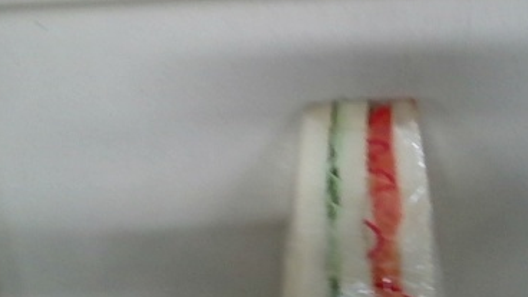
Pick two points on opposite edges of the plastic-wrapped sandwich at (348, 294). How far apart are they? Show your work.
Real span ≈ 5.4 cm
Opposite edges: (284, 294), (434, 294)
Apparent span = 434 − 284 = 150 px
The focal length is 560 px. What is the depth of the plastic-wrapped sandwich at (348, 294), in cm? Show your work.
Distance from the camera = focal length × real span / apparent span = 560 × 5.4 / 150 = 20.2 cm
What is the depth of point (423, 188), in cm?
21.8
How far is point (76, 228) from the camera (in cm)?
26.2
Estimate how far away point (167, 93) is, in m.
0.240
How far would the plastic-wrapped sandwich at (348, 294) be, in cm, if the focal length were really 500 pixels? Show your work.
Distance from the camera = focal length × real span / apparent span = 500 × 5.4 / 150 = 18.0 cm
